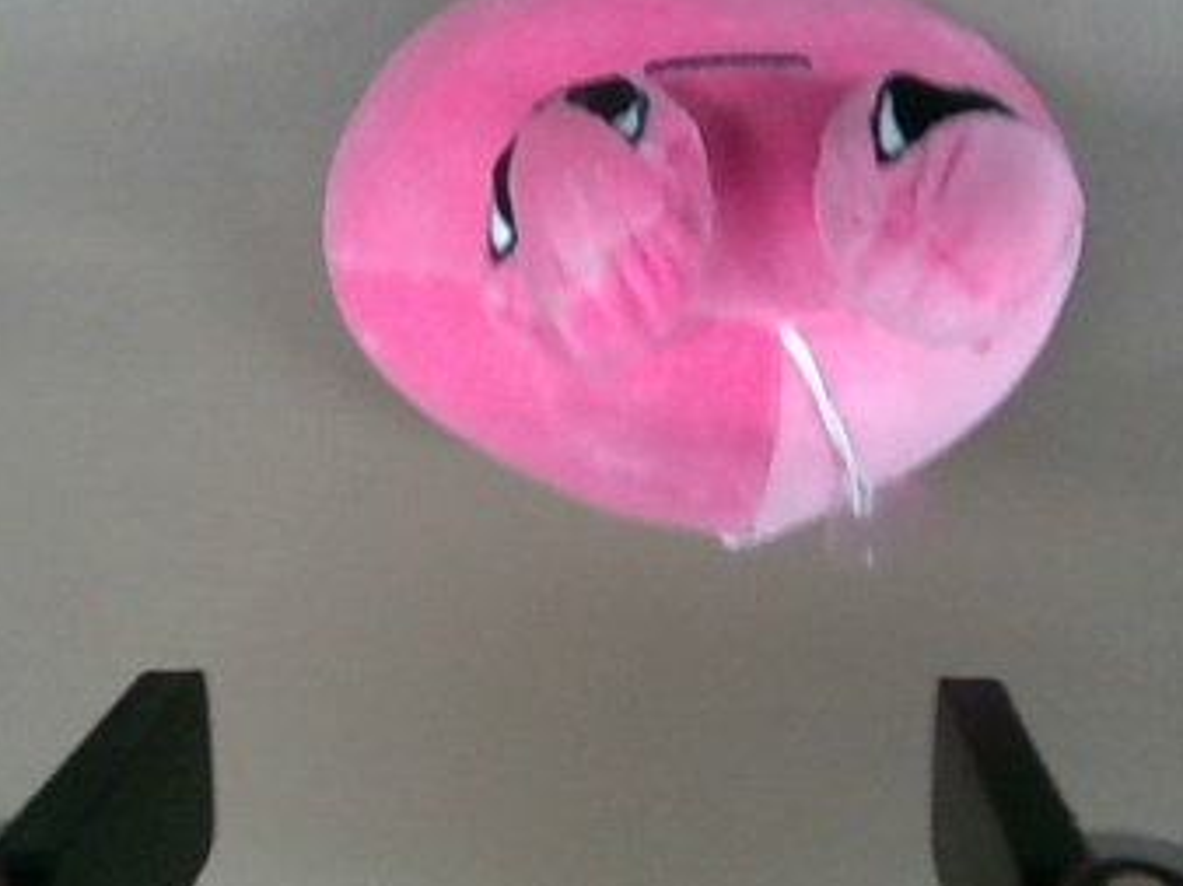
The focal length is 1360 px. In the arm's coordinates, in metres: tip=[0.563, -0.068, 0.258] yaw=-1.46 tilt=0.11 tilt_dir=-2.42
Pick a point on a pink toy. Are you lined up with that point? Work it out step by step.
Pink toy: pixel (701, 229)
Where the gripper would land: (569, 417)
Gap right in the image ≈ 0.025 m
Gap up in the image ≈ 0.051 m
Image right, in the arm's axes = (cos(yaw), sin(yaw)) = (cos(-1.46), sin(-1.46)) = (0.111, -0.994)
Image up, in the arm's axes = (-sin(yaw), cos(yaw)) = (0.994, 0.111)
Move = gap right * image right + gap up * image up = 0.025 * (0.111, -0.994) + 0.051 * (0.994, 0.111) = (0.053, -0.019) m
Target = tip + move = (0.563, -0.068) + (0.053, -0.019) = (0.616, -0.087) m
Distance to move = sqrt(0.053^2 + (-0.019)^2) = 0.056 m
Lined up (within 0.02 m)? 0.056 >= 0.02, so no
